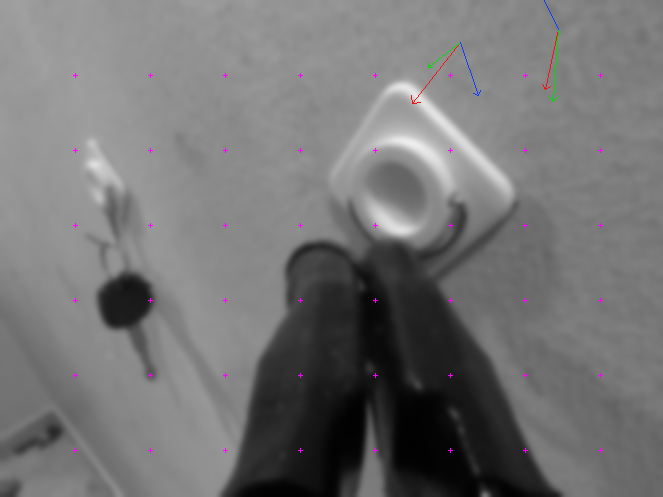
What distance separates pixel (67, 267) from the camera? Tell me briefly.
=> It's 0.422 m away.
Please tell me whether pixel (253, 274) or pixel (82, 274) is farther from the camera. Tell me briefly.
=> Pixel (82, 274) is farther.
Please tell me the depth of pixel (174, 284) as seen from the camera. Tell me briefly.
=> About 0.245 m.
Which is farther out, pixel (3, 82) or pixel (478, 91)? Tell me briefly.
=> Pixel (3, 82) sits farther back.
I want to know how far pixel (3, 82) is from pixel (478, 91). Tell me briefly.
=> approx 0.381 m
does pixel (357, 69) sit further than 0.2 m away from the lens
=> nope
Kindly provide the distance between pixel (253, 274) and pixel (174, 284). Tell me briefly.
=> About 0.089 m, straight-line.
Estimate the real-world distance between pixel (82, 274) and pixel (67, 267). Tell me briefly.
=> Looks like 0.045 m.
